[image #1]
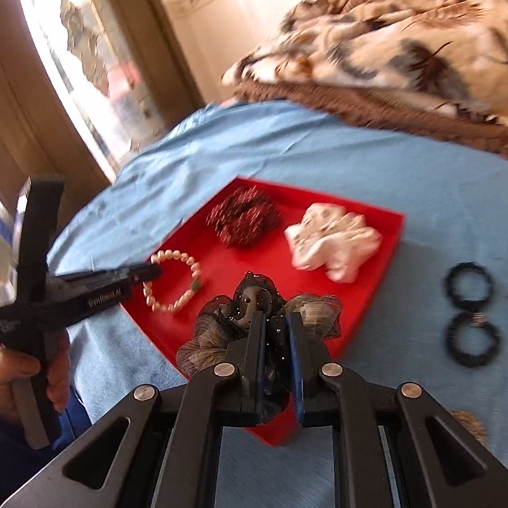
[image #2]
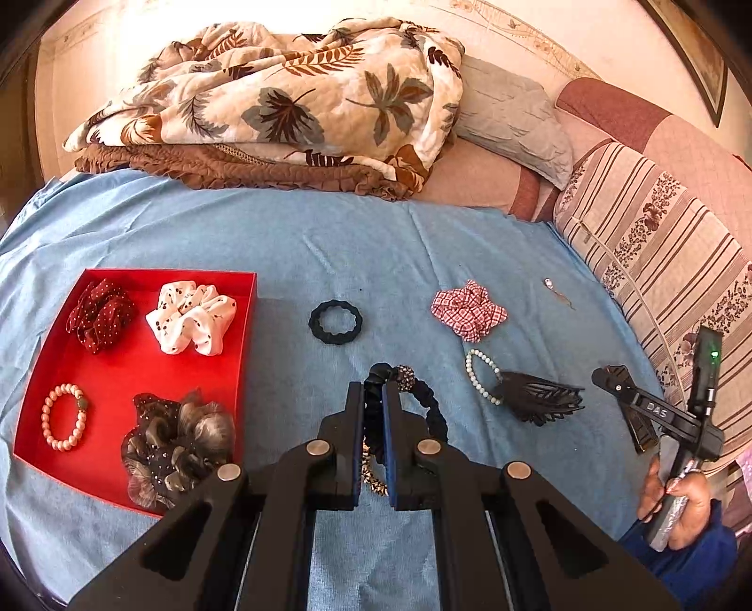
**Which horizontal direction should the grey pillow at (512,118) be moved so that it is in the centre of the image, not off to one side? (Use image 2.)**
Left.

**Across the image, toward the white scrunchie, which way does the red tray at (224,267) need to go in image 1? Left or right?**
Right.

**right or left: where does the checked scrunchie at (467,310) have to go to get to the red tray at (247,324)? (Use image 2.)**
Left.

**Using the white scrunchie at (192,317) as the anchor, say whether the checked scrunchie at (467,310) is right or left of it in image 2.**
Right.

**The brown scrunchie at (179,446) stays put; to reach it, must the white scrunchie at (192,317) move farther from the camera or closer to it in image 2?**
Closer.

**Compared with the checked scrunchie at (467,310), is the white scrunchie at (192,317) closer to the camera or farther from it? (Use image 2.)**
Closer.

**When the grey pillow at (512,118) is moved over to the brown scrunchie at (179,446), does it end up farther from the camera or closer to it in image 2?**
Closer.

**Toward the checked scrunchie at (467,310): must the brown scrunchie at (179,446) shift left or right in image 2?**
Right.

